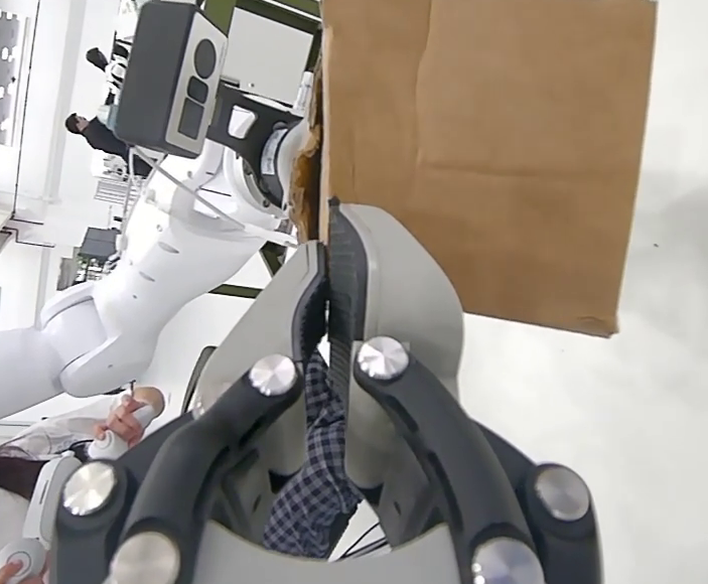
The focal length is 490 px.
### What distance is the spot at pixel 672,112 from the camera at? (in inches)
9.5 inches

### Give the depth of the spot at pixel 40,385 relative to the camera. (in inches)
19.3 inches

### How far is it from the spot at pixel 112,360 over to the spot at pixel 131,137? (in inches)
13.7 inches

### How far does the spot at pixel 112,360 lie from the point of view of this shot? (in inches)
19.3 inches

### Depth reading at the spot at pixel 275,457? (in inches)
3.6 inches

